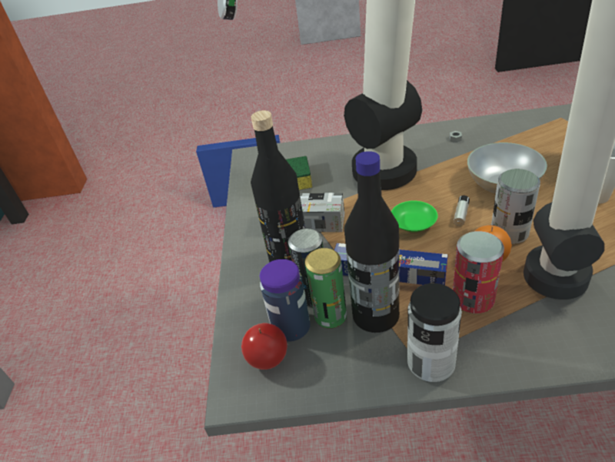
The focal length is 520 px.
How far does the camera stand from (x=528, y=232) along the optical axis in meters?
0.908

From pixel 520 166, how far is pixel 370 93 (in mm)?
353

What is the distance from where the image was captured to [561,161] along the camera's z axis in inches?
27.81

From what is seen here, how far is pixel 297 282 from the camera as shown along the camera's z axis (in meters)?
0.749

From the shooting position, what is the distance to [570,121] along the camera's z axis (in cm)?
66.0

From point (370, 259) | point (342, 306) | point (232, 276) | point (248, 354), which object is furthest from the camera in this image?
point (232, 276)

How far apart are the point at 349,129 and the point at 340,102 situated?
188.7 centimetres

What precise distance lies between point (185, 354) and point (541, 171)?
3.978 ft

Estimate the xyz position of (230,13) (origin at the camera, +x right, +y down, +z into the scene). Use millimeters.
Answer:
(-191, -537, 1275)

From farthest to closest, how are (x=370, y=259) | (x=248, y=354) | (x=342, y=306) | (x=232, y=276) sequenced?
(x=232, y=276), (x=342, y=306), (x=248, y=354), (x=370, y=259)

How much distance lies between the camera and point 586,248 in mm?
748

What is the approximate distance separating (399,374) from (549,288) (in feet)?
0.906

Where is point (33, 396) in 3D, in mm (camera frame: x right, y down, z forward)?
(-869, 526, 1636)

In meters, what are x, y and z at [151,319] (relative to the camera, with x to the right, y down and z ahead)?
(-0.550, 0.311, 1.823)

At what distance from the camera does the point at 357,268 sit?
72.7 cm

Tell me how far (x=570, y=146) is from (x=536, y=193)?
0.189 metres

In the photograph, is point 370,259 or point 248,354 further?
point 248,354

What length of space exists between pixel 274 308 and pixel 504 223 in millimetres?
430

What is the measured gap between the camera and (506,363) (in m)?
0.744

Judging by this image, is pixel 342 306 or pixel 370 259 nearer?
pixel 370 259

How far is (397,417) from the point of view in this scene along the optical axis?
143.7 cm

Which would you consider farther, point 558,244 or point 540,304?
point 540,304

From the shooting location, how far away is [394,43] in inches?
34.93
